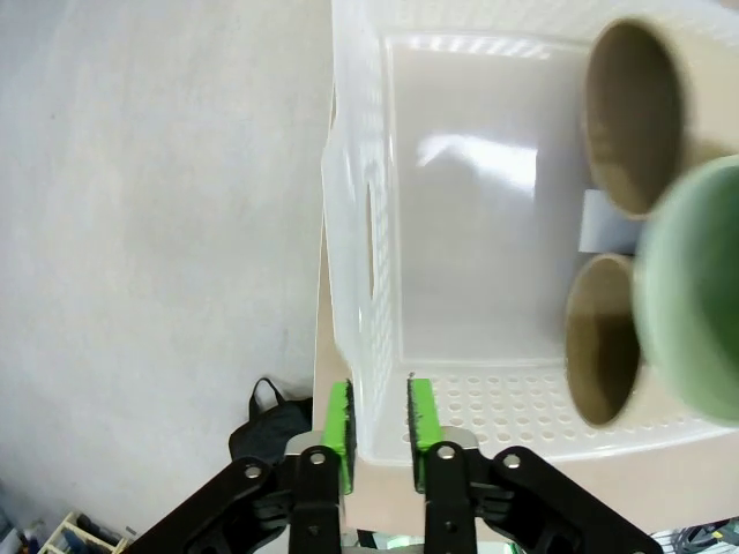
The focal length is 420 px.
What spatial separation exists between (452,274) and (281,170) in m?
0.927

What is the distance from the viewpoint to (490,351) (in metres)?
0.249

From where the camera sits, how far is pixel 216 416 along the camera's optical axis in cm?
140.6

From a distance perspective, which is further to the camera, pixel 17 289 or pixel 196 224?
pixel 17 289

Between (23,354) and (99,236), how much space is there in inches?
37.46

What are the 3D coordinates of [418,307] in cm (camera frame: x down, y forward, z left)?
(1.5, 24.4, -2.9)

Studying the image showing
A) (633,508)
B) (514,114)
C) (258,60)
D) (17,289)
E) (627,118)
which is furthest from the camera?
(17,289)

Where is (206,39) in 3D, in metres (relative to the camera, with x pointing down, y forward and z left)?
(-0.674, 0.963, 0.452)

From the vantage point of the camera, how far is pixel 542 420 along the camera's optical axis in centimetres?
19.2

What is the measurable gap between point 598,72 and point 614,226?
95 millimetres

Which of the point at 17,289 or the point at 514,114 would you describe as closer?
the point at 514,114

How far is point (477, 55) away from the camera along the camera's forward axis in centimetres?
18.2

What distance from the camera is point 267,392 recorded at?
132.8 cm

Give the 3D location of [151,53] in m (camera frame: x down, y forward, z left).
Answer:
(-0.678, 0.989, 0.642)

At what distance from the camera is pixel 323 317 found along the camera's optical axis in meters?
0.259

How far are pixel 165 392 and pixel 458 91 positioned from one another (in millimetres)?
1542

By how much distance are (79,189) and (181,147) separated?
18.49 inches

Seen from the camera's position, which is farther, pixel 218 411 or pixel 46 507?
pixel 46 507

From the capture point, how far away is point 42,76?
104.0 cm

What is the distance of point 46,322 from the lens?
1.394 m

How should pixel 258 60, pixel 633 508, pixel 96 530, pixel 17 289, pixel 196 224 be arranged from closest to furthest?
pixel 633 508 < pixel 258 60 < pixel 196 224 < pixel 17 289 < pixel 96 530

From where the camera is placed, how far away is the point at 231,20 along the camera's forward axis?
0.937 m

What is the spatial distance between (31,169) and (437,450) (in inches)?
68.74
